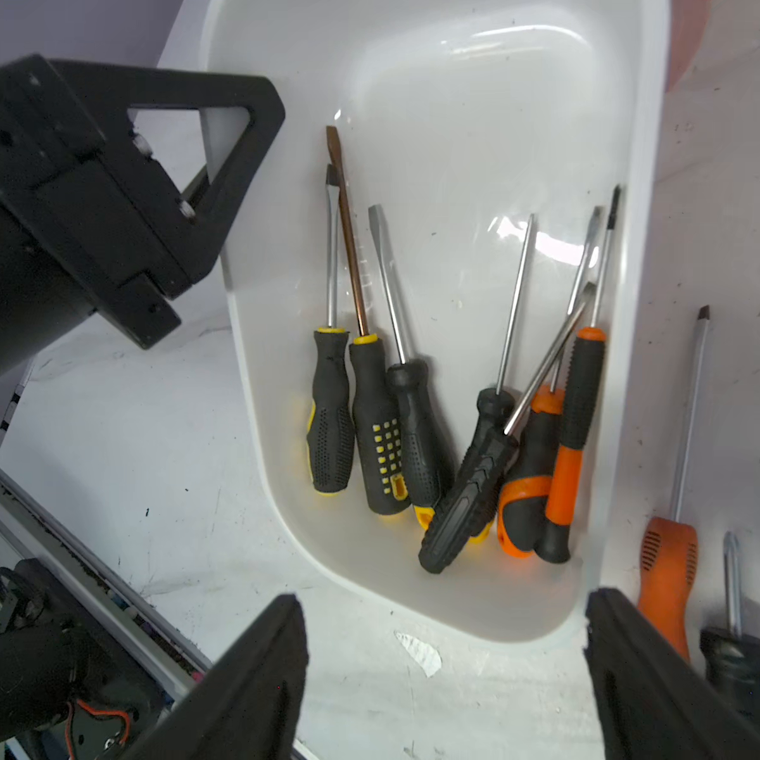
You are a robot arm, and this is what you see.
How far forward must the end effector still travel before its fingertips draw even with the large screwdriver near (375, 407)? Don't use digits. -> Thirteen centimetres
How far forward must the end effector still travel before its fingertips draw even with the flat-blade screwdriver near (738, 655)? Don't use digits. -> Four centimetres
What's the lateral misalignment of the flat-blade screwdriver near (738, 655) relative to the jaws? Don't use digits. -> Right: twelve centimetres
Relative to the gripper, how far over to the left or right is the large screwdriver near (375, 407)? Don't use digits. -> Left: four centimetres
